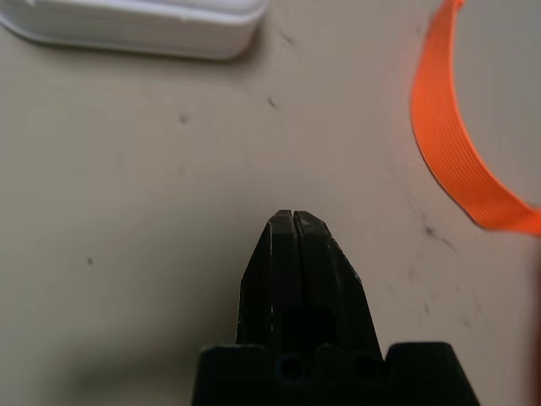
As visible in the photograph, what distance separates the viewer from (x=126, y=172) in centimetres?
12.3

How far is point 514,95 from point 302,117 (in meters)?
0.14

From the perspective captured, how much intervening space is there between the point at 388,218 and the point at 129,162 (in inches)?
4.41

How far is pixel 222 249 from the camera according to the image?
0.13 m

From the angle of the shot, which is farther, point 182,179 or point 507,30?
point 507,30

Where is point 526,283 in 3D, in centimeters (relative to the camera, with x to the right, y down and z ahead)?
(13.9, 4.3, 17.5)

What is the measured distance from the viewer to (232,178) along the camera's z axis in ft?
0.42

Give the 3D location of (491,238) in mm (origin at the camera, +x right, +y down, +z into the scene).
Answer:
(117, 18, 170)

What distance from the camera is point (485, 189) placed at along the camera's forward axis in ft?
0.52

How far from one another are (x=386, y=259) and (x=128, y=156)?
0.12 m

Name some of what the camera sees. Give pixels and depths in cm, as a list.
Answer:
- orange strap (447, 128): 15.3 cm

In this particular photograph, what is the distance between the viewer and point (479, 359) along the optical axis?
156mm

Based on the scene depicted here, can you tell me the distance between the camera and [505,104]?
7.29 inches

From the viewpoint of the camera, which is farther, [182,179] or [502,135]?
[502,135]

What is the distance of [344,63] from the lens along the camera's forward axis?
0.16 m

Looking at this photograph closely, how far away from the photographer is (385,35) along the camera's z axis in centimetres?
16.3

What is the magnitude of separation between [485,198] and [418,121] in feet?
0.16
